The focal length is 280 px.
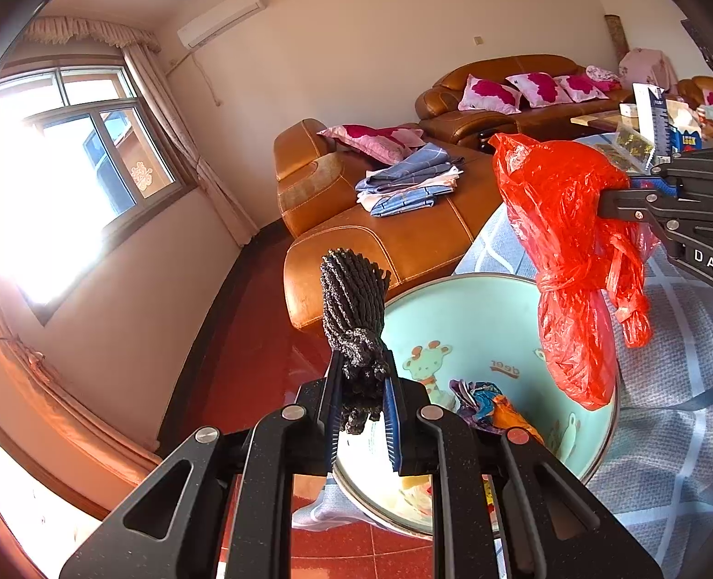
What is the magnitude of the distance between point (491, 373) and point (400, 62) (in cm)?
268.0

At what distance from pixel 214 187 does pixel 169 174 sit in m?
0.44

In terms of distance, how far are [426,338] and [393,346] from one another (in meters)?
0.04

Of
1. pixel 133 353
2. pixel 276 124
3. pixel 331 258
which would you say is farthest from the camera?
pixel 276 124

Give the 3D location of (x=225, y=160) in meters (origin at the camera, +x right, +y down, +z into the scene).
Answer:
(-1.238, -1.205, 2.261)

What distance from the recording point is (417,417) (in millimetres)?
75

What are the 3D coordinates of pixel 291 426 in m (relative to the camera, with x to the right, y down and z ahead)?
(-0.018, 0.037, 0.070)

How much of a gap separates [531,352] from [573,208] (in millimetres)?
182

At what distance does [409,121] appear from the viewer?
2.25 meters

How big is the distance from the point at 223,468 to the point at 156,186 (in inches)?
97.70

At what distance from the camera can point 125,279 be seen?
1.14m

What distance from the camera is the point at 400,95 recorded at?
2.10 m

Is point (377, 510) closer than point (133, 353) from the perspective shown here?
Yes

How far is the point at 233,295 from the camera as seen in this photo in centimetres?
202.7

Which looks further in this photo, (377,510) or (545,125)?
(545,125)

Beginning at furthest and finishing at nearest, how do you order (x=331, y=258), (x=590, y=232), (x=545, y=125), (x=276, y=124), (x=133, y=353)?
(x=276, y=124) → (x=545, y=125) → (x=133, y=353) → (x=331, y=258) → (x=590, y=232)

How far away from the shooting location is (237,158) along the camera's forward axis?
2.27 meters

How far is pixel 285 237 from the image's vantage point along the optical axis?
2480mm

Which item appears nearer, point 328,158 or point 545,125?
point 328,158

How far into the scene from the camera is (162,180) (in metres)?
1.84

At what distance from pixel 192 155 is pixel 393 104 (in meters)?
1.82

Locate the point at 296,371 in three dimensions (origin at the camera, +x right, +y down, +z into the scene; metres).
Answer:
(-0.257, 0.350, 1.163)

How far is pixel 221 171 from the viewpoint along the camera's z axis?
7.572ft
